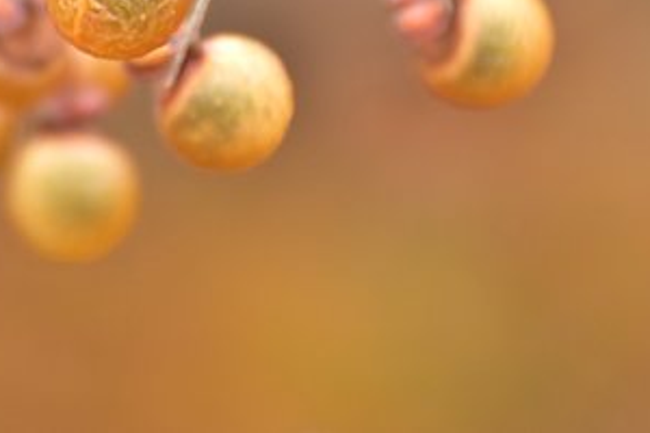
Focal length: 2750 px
The round fruit at (482, 40) appears at a camera distance of 31 cm.
The camera is separated from point (11, 81) by 33 cm.
Seen from the camera, point (219, 128) lies at a depth of 29 cm.
The segment joining the round fruit at (482, 40) and point (24, 68) has a length of 6 cm.
From where the picture was taken, point (24, 68) is about 33 cm away.
Along the camera's viewing axis, point (458, 3) is 31 cm out.
The vector from point (11, 81) to point (458, 3) has a length of 5 cm.
